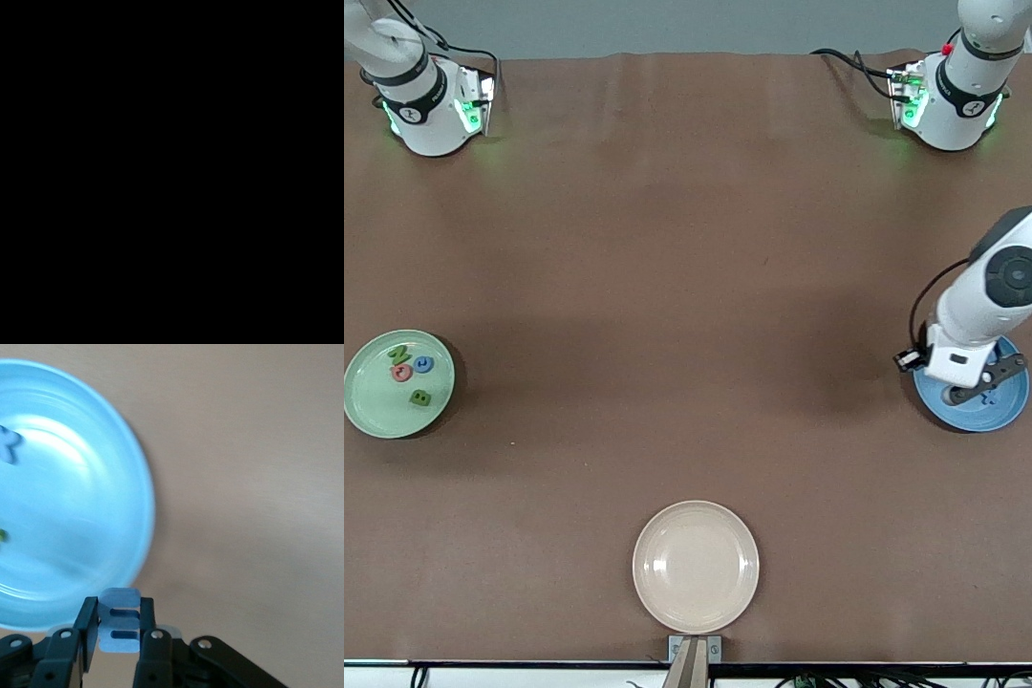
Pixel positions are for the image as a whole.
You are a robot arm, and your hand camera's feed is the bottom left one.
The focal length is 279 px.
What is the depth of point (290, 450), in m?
0.206
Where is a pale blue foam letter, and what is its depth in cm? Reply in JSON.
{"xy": [119, 625], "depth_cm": 15.1}
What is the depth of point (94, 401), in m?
0.186
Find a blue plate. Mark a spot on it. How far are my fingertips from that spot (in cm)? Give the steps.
Where the fingertips would meet: at (118, 624), depth ≈ 16.4 cm
Blue plate: at (69, 502), depth ≈ 22.1 cm
Forward = object depth - fingertip depth = 22.1 - 16.4 = 5.7 cm
Right of the fingertips ≈ -4.2 cm
Down from the fingertips ≈ -7.6 cm
Distance = √(forward² + right² + down²) = √(5.7² + (-4.2)² + (-7.6)²) = 10.4 cm
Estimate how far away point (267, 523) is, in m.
0.218
